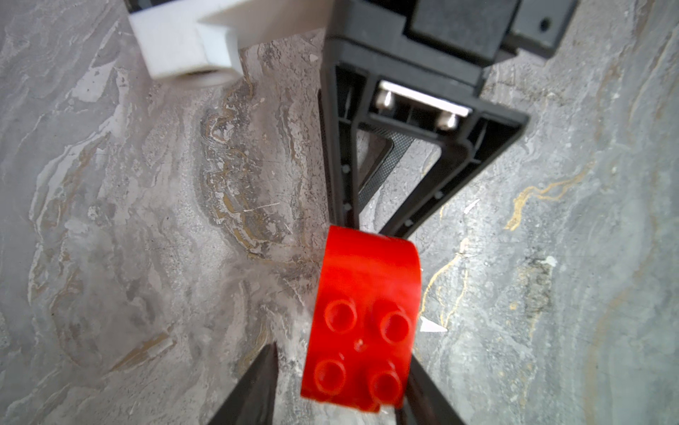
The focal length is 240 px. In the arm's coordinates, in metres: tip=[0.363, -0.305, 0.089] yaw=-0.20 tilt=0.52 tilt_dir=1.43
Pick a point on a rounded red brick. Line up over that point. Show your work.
Rounded red brick: at (361, 316)
Going straight down, the gripper lands at: (333, 352)
Gap right in the picture ≈ 0.009 m
Gap up in the picture ≈ 0.021 m
Picture right, in the arm's axes = (cos(yaw), sin(yaw)) = (cos(-0.20), sin(-0.20)) = (0.980, -0.199)
Picture up, in the arm's axes = (-sin(yaw), cos(yaw)) = (0.199, 0.980)
Move = gap right × picture right + gap up × picture up = 0.009 × (0.980, -0.199) + 0.021 × (0.199, 0.980) = (0.013, 0.019) m
Target = tip + move = (0.363, -0.305) + (0.013, 0.019) = (0.376, -0.286) m
Distance to move = √(0.013² + 0.019²) = 0.023 m
Lined up before moving (within 0.02 m)? 0.023 ≥ 0.02, so no
